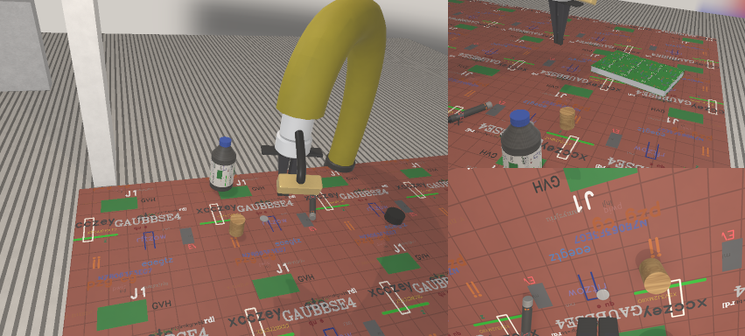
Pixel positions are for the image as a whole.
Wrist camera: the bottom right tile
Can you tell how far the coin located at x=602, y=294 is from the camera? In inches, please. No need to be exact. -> roughly 12 inches
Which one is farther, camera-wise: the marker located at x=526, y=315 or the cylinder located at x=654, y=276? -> the marker
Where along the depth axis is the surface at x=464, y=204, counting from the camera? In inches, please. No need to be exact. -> roughly 10 inches
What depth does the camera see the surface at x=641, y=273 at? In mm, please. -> roughly 258 millimeters
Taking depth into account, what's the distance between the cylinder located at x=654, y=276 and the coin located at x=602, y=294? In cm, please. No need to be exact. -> roughly 10 centimeters
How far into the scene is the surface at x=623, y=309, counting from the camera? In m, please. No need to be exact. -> roughly 0.31 meters
